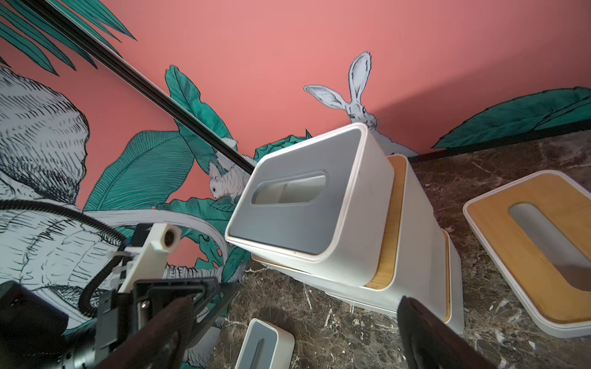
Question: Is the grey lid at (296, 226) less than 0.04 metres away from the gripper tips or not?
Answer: No

